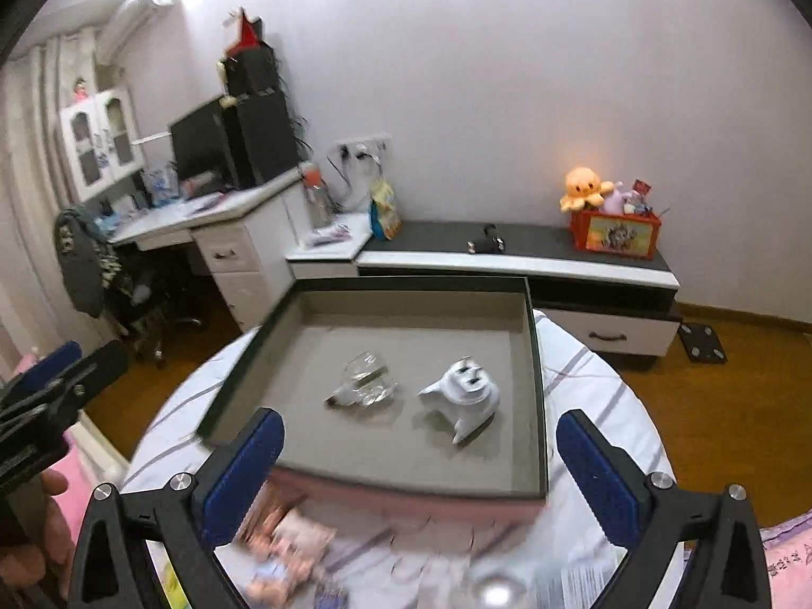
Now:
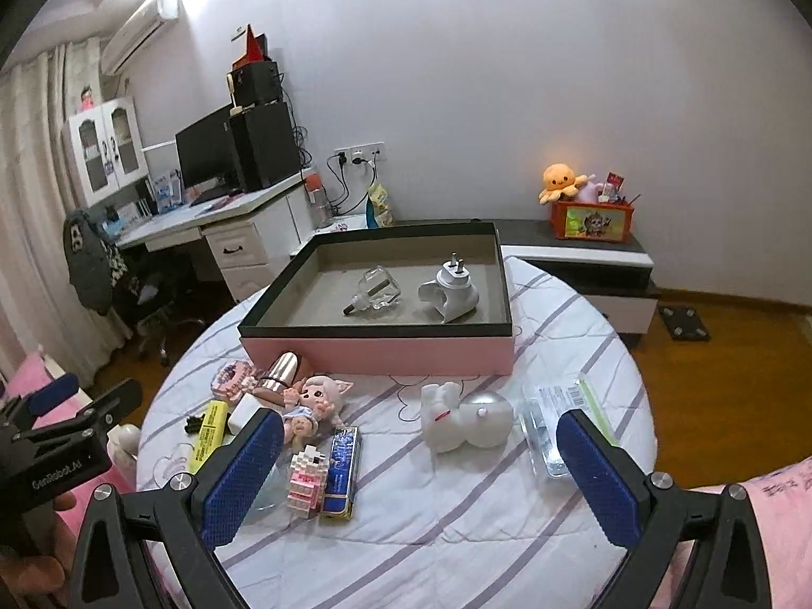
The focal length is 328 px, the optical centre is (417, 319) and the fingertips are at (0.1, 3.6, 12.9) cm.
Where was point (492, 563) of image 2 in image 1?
out of view
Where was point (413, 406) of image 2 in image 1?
[409, 563]
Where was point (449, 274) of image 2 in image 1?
[460, 385]
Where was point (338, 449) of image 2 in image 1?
out of view
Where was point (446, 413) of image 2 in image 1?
out of view
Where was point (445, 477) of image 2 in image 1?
out of view
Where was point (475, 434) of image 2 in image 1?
out of view
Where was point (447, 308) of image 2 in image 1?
[457, 425]
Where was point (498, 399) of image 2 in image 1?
[515, 594]
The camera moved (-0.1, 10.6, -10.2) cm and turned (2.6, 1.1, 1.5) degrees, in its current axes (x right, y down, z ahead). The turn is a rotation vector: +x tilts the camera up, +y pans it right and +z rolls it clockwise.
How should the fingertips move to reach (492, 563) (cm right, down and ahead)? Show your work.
In image 1: out of view, so can't triangulate
Estimated depth ≈ 16.4 cm
Right of the camera ≈ 4.8 cm
Down from the camera ≈ 15.7 cm
From the fingertips = (right, down, depth) − fingertips = (4.8, 15.7, 16.4) − (0.1, 3.6, 12.9) = (4.7, 12.1, 3.5) cm
Would the fingertips close on that exact spot? no
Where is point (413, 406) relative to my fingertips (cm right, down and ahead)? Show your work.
In image 1: (409, 563)
Lens distortion: too large to triangulate
Estimated depth ≈ 28.5 cm
Right of the camera ≈ -0.4 cm
Down from the camera ≈ 7.7 cm
From the fingertips = (right, down, depth) − fingertips = (-0.4, 7.7, 28.5) − (0.1, 3.6, 12.9) = (-0.5, 4.1, 15.6) cm
Would the fingertips close on that exact spot? no
